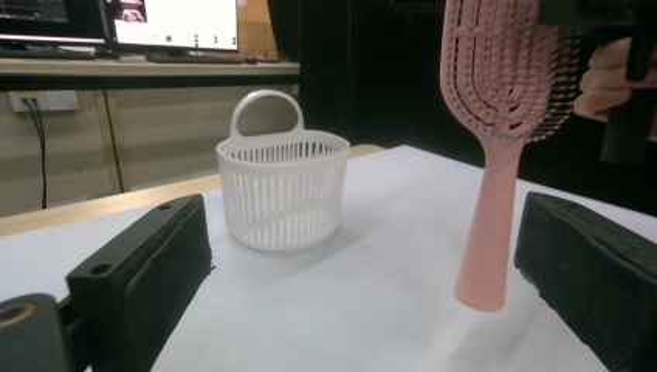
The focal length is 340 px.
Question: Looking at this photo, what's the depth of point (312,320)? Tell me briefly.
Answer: Along the camera's viewing axis, point (312,320) is 25.2cm out.

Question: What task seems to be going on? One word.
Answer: Handover

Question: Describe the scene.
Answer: A white slotted basket stands on a pale tabletop, with a pink hairbrush held upright to its right. Dark gripper jaws frame the view, and part of a hand and another black device show at the upper right. Computer screens sit on a desk in the background.

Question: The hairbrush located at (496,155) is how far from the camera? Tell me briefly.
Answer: The distance from the camera to the hairbrush located at (496,155) is 20.2cm.

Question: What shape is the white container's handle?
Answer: A rounded loop

